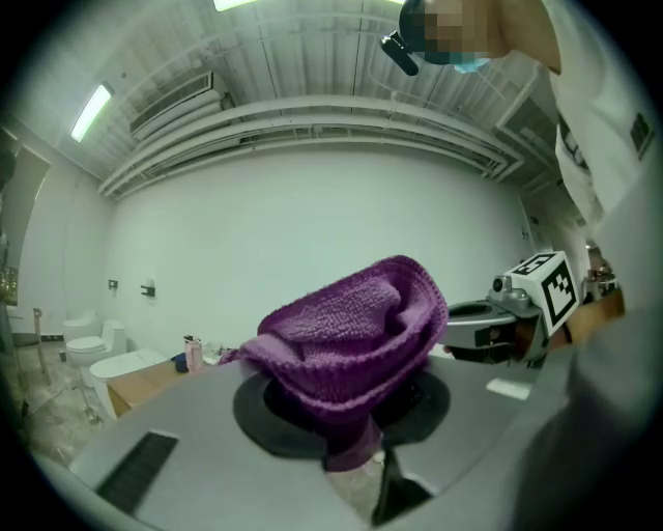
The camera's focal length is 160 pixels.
how far between the cloth at pixel (x=352, y=333) and the spot at (x=304, y=159)
Answer in m. Just the number.
1.73

how far between the spot at (x=236, y=239) and the spot at (x=444, y=174)
Answer in m. Just the number.
2.16

how far between the spot at (x=347, y=242) and the spot at (x=314, y=261)
Answer in m. Just the number.
0.30

how far between the spot at (x=341, y=143) and the spot at (x=209, y=165)
Answer in m. Just the number.
1.61

The cloth at pixel (x=352, y=333) is how far from the camera, in m? Just the number.
0.06

